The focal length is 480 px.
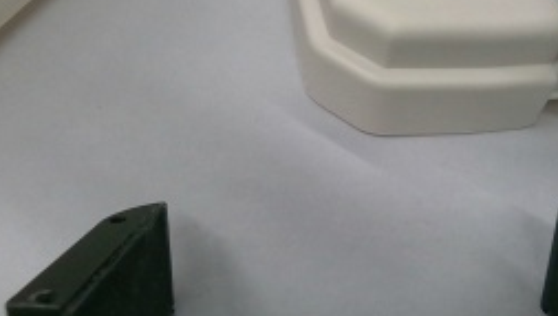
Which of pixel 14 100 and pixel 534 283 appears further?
pixel 14 100

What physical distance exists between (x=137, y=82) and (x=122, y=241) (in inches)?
2.93

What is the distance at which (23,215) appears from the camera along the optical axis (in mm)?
119

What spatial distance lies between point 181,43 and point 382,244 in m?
0.083

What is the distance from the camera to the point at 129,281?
0.073m

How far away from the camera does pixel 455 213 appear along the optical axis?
0.372 feet

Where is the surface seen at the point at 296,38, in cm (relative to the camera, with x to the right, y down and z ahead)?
(0.5, -3.4, 14.2)

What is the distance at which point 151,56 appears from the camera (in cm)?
14.4

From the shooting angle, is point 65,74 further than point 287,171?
Yes

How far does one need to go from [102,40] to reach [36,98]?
2.6 cm

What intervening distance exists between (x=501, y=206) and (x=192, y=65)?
0.092 meters

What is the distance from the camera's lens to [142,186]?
0.399ft

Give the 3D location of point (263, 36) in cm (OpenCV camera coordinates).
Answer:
(-0.4, -3.6, 14.6)

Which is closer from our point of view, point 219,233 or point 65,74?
point 219,233

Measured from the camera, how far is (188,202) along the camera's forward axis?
0.119m

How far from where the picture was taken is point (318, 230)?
0.113 metres

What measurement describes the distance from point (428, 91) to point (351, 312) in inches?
2.12

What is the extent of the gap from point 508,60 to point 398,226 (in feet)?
0.152

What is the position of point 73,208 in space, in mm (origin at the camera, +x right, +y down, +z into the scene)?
(-50, 13, 119)

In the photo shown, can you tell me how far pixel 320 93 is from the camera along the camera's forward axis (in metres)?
0.128

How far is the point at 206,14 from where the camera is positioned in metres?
0.152
